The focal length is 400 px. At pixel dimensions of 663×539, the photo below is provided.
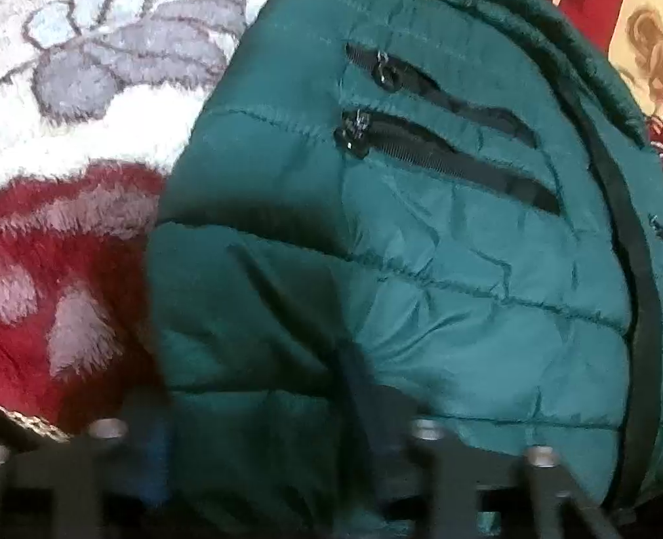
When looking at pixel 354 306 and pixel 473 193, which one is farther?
pixel 473 193

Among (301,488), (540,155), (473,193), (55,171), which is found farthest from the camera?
(540,155)

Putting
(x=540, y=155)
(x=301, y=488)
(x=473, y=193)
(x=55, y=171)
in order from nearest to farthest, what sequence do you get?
(x=301, y=488), (x=55, y=171), (x=473, y=193), (x=540, y=155)

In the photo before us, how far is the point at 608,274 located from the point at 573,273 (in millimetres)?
30

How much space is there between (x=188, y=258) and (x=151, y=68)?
9.8 cm

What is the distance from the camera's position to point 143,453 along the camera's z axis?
0.228 feet

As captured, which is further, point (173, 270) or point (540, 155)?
point (540, 155)

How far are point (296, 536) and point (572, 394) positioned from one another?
0.113 metres

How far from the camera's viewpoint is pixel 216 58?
0.151 metres

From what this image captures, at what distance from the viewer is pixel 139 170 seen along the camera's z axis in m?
0.123

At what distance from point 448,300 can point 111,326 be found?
0.348 feet

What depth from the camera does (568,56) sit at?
0.293 m

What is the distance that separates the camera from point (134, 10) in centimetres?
15.9

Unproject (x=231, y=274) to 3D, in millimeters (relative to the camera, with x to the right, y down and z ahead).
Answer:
(-26, 1, 103)

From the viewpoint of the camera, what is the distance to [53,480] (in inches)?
2.14

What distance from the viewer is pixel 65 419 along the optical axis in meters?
0.101

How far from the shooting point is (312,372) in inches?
4.09

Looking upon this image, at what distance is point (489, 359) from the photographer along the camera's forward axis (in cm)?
12.4

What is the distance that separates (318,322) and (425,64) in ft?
0.463

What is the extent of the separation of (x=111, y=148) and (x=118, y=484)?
0.114m

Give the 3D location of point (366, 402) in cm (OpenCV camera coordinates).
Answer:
(0.9, 3.0, 9.0)

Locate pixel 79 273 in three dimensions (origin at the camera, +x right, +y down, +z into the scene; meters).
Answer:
(-0.079, 0.002, 0.111)

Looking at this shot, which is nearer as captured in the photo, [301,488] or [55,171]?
[301,488]
